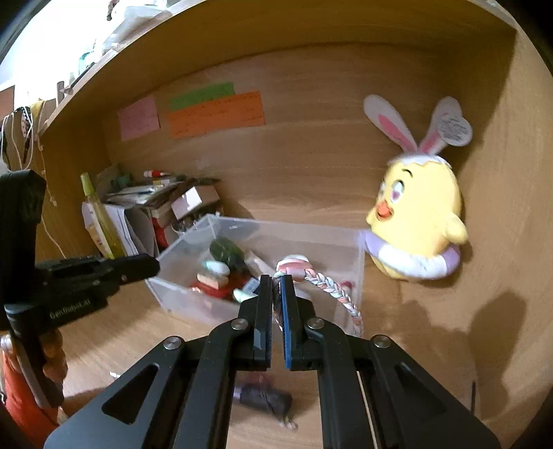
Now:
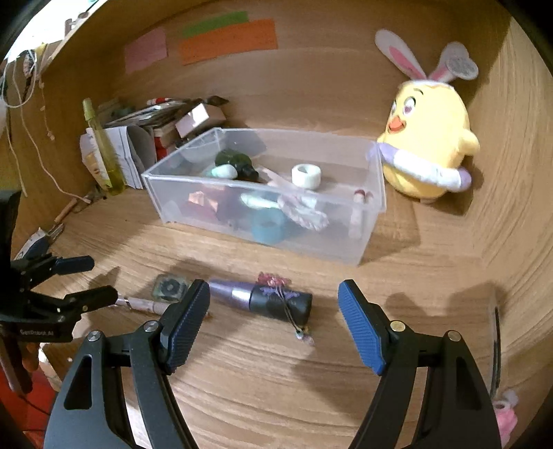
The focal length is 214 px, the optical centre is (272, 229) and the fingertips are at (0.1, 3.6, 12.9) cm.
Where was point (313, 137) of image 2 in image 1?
[301, 227]
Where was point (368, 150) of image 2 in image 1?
[355, 241]
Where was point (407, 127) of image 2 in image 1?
[395, 216]
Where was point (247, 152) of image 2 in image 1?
[240, 239]
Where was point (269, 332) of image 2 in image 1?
[257, 419]
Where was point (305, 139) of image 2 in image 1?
[294, 228]
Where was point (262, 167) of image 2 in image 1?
[254, 255]
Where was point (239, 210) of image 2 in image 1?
[232, 308]
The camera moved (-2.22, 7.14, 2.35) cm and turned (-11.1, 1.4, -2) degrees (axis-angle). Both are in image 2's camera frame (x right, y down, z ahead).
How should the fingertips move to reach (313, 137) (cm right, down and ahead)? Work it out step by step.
In image 1: (301, 227)
Lens distortion: too large to triangulate
Depth ≈ 27.6 cm
Right of the camera ≈ 5.7 cm
Down from the camera ≈ -12.9 cm
From the fingertips = (right, down, depth) - fingertips = (5.7, -12.9, 27.6) - (0.1, 3.6, 12.9) = (5.6, -16.5, 14.7) cm
Between the fingers? no
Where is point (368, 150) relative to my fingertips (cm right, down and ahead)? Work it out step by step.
In image 1: (355, 241)
Lens distortion: too large to triangulate
Depth ≈ 25.8 cm
Right of the camera ≈ 13.2 cm
Down from the camera ≈ -10.8 cm
From the fingertips = (right, down, depth) - fingertips = (13.2, -10.8, 25.8) - (0.1, 3.6, 12.9) = (13.1, -14.4, 12.9) cm
Between the fingers? no
